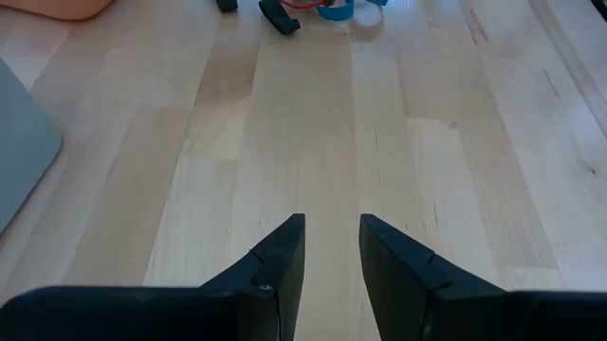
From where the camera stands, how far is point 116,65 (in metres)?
0.278

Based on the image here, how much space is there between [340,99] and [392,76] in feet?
0.204

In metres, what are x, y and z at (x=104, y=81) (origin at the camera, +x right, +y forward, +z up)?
(-0.178, 0.268, 0.081)

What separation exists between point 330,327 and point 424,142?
164 mm

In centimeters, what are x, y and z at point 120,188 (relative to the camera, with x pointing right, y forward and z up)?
(-13.3, 21.8, -1.1)

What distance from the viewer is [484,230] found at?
22.1cm

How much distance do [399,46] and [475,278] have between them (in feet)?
0.998

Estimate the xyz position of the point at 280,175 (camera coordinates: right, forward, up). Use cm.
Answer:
(-2.0, 23.3, -0.2)

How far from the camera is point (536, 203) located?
9.27 inches

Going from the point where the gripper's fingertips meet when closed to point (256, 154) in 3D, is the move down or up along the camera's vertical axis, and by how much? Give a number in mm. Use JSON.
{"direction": "up", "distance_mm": 34}

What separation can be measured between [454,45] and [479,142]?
12.7 cm

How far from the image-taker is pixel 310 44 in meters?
0.311

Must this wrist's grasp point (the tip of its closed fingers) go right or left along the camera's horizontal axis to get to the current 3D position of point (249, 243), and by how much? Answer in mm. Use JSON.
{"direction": "left", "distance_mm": 48}

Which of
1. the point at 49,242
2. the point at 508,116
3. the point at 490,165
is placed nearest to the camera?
the point at 49,242

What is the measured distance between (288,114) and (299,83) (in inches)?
1.49

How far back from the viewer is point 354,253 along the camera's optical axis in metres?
0.207

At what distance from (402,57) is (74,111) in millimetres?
302

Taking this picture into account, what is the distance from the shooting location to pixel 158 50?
29.2cm

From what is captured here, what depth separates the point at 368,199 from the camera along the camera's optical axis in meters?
0.227

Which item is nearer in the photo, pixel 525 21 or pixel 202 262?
pixel 202 262

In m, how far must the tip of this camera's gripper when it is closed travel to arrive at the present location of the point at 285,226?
0.024

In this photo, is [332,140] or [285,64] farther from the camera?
[285,64]

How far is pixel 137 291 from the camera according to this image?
3.5 centimetres

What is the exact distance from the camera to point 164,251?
19.8 centimetres

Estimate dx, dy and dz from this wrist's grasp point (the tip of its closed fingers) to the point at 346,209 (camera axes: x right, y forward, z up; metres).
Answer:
(0.019, 0.113, -0.007)

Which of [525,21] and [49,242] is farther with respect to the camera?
[525,21]

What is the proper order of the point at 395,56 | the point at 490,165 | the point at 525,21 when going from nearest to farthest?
the point at 490,165 → the point at 395,56 → the point at 525,21
